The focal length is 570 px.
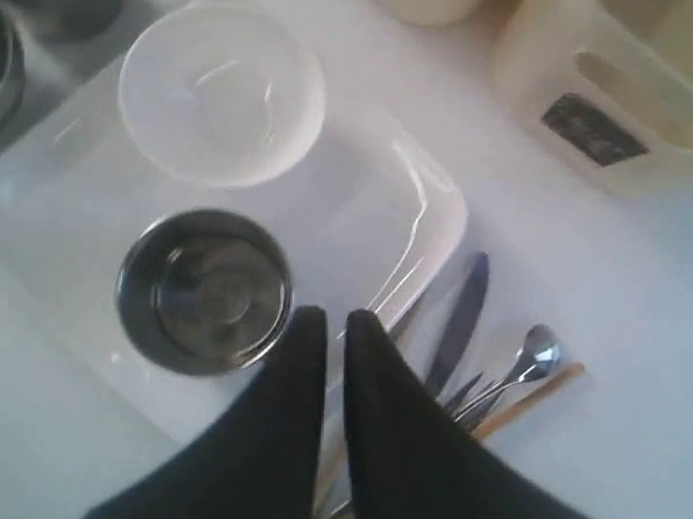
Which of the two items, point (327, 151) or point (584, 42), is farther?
point (327, 151)

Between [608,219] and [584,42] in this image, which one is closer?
[584,42]

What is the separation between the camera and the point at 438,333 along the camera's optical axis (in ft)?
1.227

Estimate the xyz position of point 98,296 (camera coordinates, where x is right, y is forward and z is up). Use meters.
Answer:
(-0.151, 0.353, -0.022)

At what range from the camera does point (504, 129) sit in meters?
0.412

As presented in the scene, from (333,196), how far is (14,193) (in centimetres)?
20.0

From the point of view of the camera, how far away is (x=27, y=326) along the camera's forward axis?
34.7 cm

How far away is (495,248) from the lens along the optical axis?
0.391 metres

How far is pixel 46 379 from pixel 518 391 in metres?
0.286

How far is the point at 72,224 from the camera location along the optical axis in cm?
35.9

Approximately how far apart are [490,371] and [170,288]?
20.7 centimetres

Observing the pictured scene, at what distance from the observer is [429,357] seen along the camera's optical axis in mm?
371

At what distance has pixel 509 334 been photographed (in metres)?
0.378

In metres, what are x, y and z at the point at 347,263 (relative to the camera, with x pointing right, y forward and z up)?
(0.001, 0.373, -0.003)

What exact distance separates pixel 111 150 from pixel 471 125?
24.6 cm

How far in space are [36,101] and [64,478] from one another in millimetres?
234

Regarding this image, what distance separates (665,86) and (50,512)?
400 millimetres

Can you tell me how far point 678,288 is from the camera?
0.408 m

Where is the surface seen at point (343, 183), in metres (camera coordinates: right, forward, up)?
(-0.002, 0.383, 0.051)

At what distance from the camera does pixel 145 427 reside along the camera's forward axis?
1.125 ft
